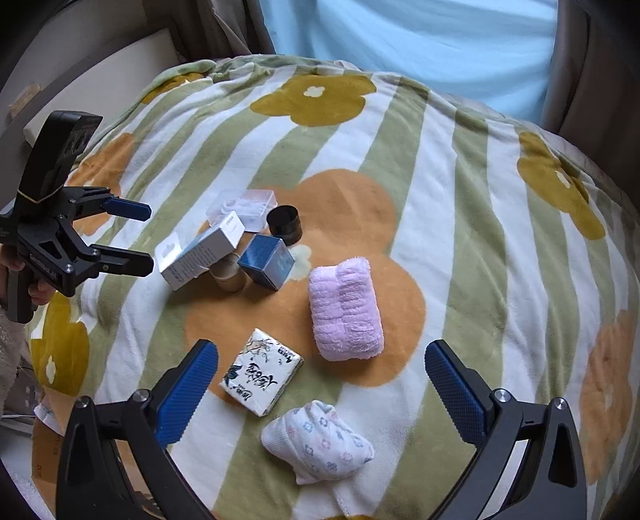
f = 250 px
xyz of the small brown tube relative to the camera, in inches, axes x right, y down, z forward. [-3.3, 0.1, 8.8]
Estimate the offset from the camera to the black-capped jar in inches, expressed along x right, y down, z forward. [-1.4, -2.0, 9.7]
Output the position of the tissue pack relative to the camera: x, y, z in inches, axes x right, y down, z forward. [-1.9, 3.1, 7.2]
